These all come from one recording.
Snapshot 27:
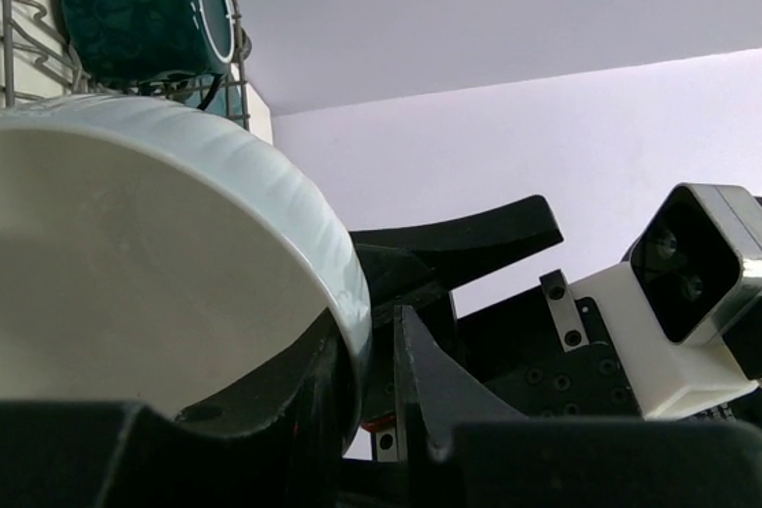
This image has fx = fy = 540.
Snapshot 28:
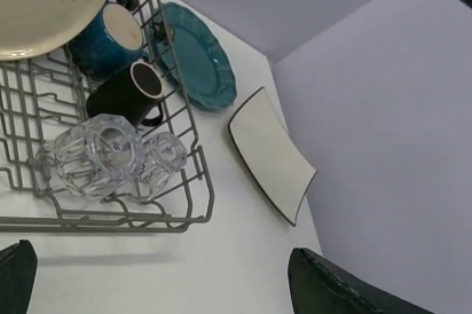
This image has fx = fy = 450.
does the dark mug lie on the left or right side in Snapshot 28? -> Left
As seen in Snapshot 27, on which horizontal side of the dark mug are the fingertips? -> Right
